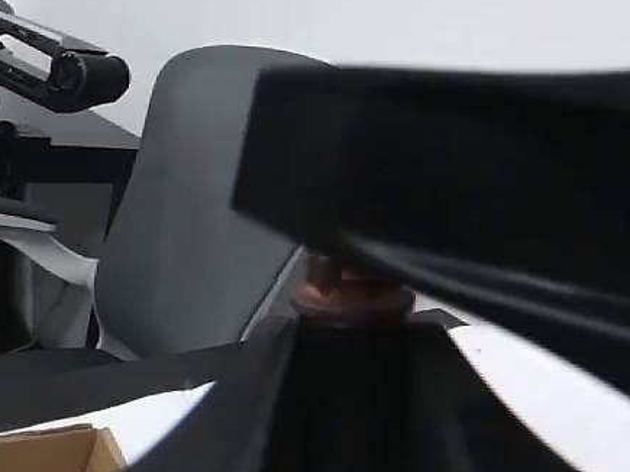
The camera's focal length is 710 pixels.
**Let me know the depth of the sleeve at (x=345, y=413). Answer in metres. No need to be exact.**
I'd estimate 0.11 m.

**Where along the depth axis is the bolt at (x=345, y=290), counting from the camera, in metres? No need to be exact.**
0.11 m, roughly.

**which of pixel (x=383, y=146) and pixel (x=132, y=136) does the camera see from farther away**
The farther one is pixel (x=132, y=136).

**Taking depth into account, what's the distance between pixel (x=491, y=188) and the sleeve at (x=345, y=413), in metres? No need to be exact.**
Looks like 0.04 m.

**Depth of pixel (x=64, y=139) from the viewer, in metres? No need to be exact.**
Looks like 1.32 m.

